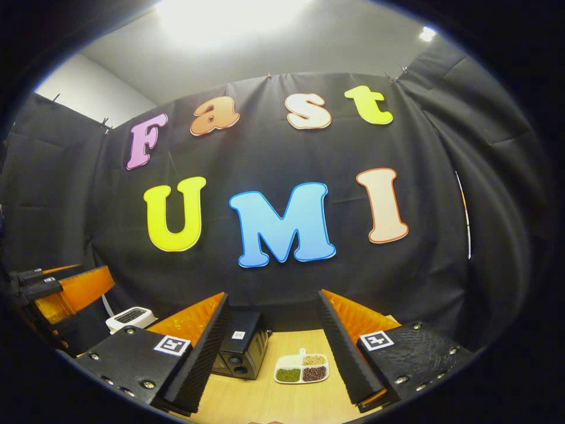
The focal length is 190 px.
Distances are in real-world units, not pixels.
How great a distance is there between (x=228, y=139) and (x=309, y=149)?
1.049ft

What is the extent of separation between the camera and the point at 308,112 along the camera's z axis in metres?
0.672

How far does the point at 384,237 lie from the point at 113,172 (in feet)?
4.126

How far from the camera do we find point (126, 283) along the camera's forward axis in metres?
0.585

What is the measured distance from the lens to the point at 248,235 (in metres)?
0.634

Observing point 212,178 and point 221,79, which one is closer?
point 212,178

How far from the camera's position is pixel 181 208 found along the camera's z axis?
2.167 feet

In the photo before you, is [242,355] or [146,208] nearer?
[242,355]

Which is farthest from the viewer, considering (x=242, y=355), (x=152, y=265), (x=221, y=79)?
(x=221, y=79)

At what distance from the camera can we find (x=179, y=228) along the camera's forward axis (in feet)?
2.146

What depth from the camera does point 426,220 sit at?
23.11 inches

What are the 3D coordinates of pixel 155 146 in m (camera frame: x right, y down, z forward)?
(-0.598, -0.364, 0.698)

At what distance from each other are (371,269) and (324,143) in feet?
1.780

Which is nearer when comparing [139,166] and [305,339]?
[305,339]

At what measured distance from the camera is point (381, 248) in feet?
1.973

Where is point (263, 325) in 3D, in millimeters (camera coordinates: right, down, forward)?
(-53, 426, 515)

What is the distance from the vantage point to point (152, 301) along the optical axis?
0.620 metres

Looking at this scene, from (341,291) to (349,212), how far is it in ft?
1.064

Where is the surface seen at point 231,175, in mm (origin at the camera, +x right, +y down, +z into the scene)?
(-186, -150, 657)

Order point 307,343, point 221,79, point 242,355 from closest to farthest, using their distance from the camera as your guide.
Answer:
point 242,355 < point 307,343 < point 221,79

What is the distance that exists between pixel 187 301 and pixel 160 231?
0.354 m

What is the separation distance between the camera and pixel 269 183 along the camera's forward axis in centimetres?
64.4

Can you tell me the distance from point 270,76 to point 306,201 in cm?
74.8
